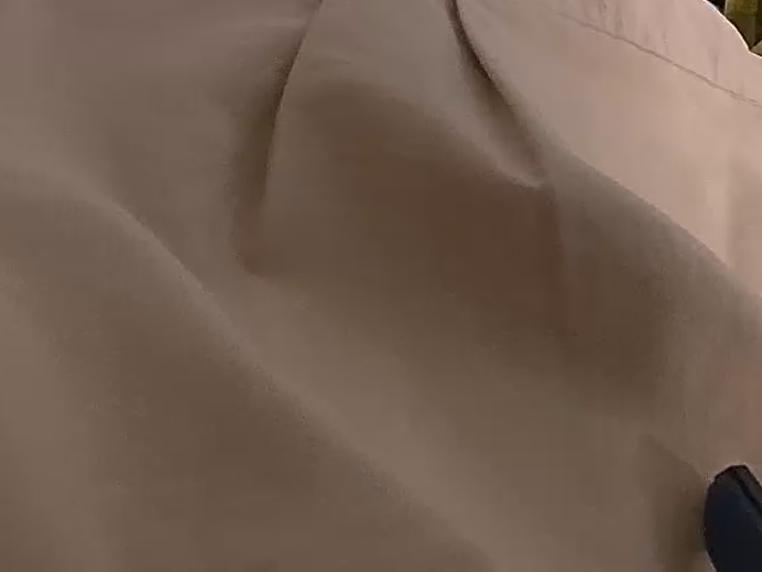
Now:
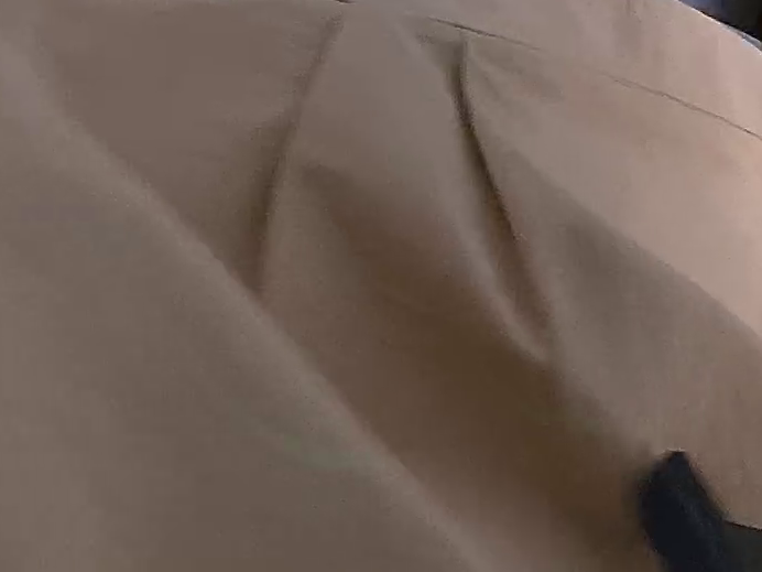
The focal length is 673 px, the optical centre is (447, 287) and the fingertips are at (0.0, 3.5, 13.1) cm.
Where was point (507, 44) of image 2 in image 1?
out of view
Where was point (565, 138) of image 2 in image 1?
[540, 72]
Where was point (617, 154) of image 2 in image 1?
[584, 89]
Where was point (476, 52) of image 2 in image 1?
out of view
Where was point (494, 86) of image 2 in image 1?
[482, 19]
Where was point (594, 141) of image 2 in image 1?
[564, 76]
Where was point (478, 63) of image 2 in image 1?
[466, 0]
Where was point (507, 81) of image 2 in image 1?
[490, 17]
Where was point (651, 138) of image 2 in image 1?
[613, 77]
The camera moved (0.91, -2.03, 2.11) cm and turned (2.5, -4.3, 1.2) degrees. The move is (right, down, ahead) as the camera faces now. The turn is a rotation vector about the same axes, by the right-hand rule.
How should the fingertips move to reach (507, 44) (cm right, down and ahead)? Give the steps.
Match in image 1: out of view, so can't triangulate
Estimated depth ~ 14.8 cm
Right of the camera ~ 1.4 cm
Down from the camera ~ -5.6 cm
Offset = (right, down, depth) - fingertips = (1.4, -5.6, 14.8) - (0.0, 3.5, 13.1) = (1.4, -9.1, 1.7) cm
Between the fingers? no
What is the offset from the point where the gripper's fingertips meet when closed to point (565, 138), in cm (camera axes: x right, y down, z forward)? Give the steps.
Match in image 1: (540, 72)
Lens distortion: too large to triangulate
Estimated depth ~ 13.6 cm
Right of the camera = (x - centre x) * depth / focal length = (565 - 447) * 13.6 / 673 = 2.4 cm
Down from the camera = (y - centre y) * depth / focal length = (138 - 287) * 13.6 / 673 = -3.0 cm
Offset = (right, down, depth) - fingertips = (2.4, -3.0, 13.6) - (0.0, 3.5, 13.1) = (2.4, -6.5, 0.5) cm
Between the fingers? no
